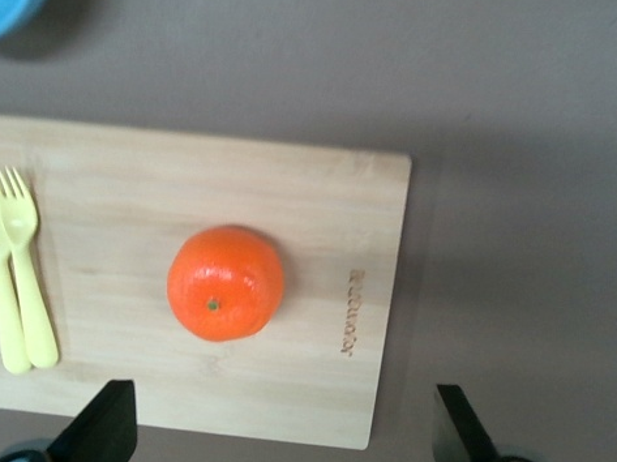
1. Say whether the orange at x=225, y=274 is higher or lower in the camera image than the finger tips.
In the camera image, the orange at x=225, y=274 appears higher than the finger tips.
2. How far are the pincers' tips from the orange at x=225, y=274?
About 155 millimeters from the orange at x=225, y=274.
